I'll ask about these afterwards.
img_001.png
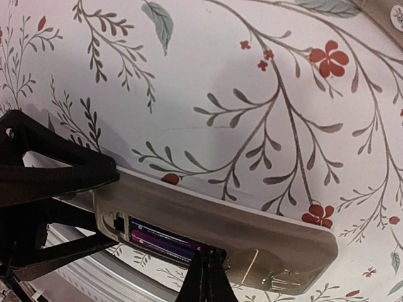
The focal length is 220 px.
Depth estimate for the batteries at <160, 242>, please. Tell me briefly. Somewhere near 9.7 centimetres.
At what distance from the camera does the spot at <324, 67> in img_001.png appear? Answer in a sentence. It's 7.0 centimetres away.
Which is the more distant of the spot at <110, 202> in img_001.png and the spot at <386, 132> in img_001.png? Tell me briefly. the spot at <110, 202> in img_001.png
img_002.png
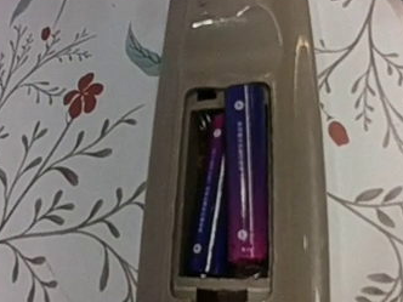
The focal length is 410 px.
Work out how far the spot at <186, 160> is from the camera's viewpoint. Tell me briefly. Looks like 10.8 centimetres.
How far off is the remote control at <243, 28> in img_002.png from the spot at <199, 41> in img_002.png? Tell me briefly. 1.4 centimetres
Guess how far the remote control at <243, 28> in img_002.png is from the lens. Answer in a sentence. It's 11.9 centimetres away.
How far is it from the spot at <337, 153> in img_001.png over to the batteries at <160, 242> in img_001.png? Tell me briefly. Straight line: 9.1 centimetres.
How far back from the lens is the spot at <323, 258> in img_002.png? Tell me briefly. 8.9 centimetres from the camera.
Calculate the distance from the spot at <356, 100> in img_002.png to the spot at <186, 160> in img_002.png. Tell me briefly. Roughly 5.7 centimetres in a straight line.
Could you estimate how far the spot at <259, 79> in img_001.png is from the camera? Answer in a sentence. That's 7.9 centimetres.
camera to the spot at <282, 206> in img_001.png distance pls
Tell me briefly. 9.6 centimetres, roughly.
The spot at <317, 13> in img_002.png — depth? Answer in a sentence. Its depth is about 14.0 centimetres.
